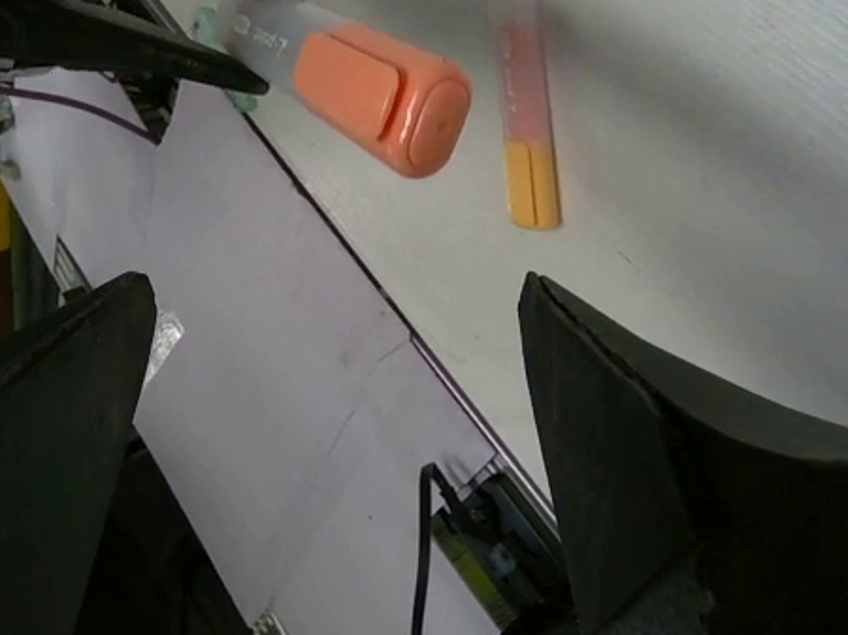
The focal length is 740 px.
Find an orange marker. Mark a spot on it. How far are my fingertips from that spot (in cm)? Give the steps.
Where the fingertips would meet: at (336, 291), depth ~ 14.9 cm
Orange marker: at (398, 98), depth ~ 13.8 cm
Forward = object depth - fingertip depth = 13.8 - 14.9 = -1.1 cm
Right of the fingertips ~ 1.2 cm
Down from the fingertips ~ -3.7 cm
Straight-line distance = sqrt(forward**2 + right**2 + down**2) = sqrt((-1.1)**2 + 1.2**2 + (-3.7)**2) = 4.0 cm
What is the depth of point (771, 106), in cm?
27.4
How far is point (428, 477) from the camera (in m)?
0.496
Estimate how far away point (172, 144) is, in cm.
66.4
